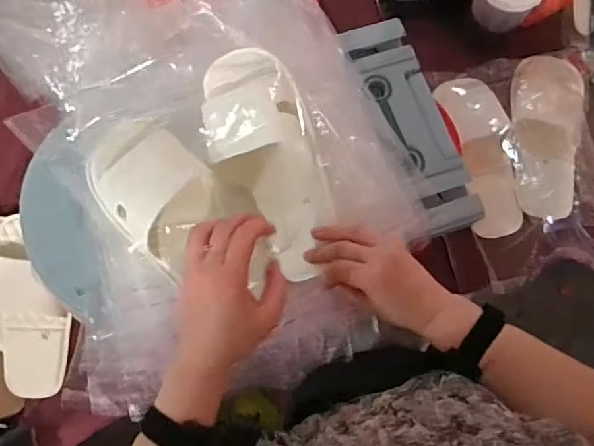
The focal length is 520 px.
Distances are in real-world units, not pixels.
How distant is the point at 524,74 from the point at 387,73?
36.4 cm

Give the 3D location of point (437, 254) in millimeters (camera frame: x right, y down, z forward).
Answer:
(230, 52, 853)

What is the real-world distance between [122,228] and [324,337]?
0.842 ft

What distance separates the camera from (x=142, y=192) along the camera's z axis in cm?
56.7

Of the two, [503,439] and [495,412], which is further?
[495,412]

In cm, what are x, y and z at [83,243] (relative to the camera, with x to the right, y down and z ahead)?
(-23.9, 2.3, 58.1)

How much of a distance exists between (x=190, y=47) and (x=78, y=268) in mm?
297

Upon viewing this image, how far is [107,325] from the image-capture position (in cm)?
56.0

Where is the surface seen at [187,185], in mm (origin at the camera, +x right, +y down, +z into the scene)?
(-124, -42, 587)

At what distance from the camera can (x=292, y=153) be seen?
1.911ft

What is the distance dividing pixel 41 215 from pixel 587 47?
928 mm

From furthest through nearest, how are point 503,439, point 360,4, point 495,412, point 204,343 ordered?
point 360,4
point 204,343
point 495,412
point 503,439

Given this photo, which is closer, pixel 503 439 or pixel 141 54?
pixel 503 439

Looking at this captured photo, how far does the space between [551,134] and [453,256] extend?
0.821 feet

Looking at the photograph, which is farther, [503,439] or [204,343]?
[204,343]

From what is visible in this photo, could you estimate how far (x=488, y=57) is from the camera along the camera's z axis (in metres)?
1.005

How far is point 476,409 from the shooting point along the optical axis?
0.388m

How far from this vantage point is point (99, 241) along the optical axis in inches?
22.60

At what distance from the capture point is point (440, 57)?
1.024 m

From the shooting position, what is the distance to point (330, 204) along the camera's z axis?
1.888ft

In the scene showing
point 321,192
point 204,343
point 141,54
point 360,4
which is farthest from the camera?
point 360,4

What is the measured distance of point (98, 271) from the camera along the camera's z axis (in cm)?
57.0

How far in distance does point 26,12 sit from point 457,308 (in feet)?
2.657
